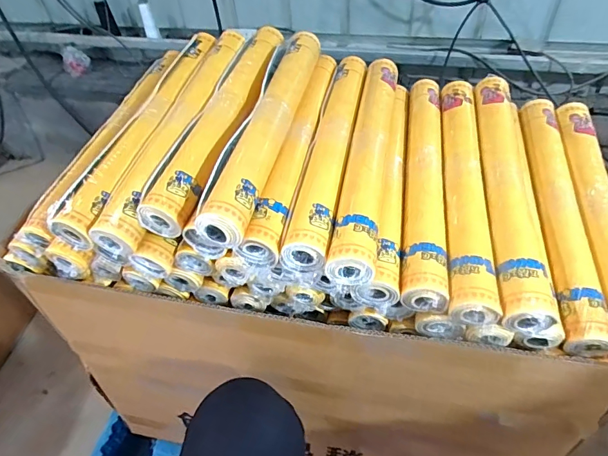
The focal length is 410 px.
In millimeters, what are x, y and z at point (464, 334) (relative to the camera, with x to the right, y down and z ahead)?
(220, 146, 569)

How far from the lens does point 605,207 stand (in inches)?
26.01

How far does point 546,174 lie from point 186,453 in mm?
689

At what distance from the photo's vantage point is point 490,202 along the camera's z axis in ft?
2.06

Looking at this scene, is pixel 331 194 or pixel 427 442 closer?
pixel 331 194

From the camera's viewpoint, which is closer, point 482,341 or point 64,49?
point 482,341

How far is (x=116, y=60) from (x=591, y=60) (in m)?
1.85

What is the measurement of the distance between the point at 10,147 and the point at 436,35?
6.622 ft

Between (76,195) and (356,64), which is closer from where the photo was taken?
(76,195)

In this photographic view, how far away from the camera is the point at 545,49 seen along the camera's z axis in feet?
4.38

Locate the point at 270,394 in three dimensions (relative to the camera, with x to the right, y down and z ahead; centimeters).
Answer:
(-5.1, 25.1, 62.5)

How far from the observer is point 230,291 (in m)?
0.68

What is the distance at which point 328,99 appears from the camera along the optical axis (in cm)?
76.1

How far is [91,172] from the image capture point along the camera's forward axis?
0.61 meters

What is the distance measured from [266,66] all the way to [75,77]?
143.6cm

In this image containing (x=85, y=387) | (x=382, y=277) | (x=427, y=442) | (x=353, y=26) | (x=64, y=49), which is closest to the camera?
(x=382, y=277)

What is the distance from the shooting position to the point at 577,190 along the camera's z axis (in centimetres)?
68.3

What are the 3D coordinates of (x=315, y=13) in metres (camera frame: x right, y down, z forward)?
(0.041, -0.782, 1.514)

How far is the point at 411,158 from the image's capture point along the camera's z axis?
0.71 metres

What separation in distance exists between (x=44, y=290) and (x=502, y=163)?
0.77 meters

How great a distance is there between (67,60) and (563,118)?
1.84 metres

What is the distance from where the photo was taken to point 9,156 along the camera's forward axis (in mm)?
2070

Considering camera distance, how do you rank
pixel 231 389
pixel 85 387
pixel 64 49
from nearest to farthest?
pixel 231 389, pixel 85 387, pixel 64 49
